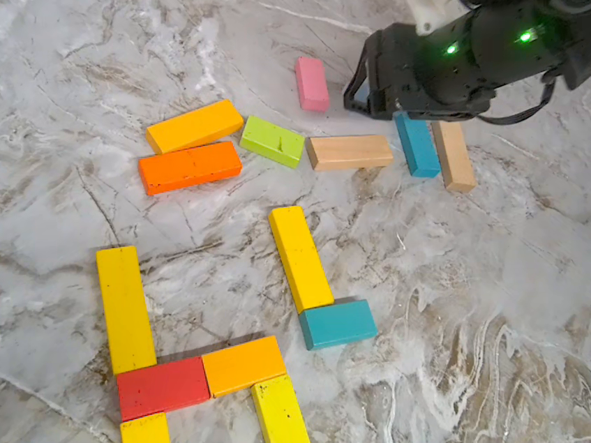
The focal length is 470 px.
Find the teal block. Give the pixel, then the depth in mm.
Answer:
[337, 324], 389 mm

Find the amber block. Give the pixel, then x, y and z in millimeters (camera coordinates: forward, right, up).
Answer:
[243,365], at (348, -39, -101)

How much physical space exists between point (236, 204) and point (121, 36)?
211mm

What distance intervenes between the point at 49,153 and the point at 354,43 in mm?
376

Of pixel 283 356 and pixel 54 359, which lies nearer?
pixel 54 359

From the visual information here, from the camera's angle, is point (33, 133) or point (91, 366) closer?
point (91, 366)

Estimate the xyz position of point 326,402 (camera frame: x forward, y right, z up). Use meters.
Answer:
(0.370, 0.024, -0.134)

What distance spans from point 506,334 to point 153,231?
340mm

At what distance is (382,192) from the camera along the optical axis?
491mm

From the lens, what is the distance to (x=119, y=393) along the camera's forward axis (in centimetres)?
31.1

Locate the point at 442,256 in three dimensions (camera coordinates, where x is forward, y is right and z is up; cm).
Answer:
(47.8, 14.5, -3.4)

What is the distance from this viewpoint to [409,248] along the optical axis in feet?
1.542

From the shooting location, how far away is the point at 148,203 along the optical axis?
1.308ft

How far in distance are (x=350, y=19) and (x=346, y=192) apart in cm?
25.4

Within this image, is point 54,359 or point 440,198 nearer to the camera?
point 54,359

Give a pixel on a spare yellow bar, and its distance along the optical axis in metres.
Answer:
(301,257), 0.407 metres

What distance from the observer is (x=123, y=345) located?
32.6 centimetres

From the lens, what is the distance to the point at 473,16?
341 mm

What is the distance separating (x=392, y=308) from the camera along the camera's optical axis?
1.415 ft

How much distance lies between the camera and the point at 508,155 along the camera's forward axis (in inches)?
23.01
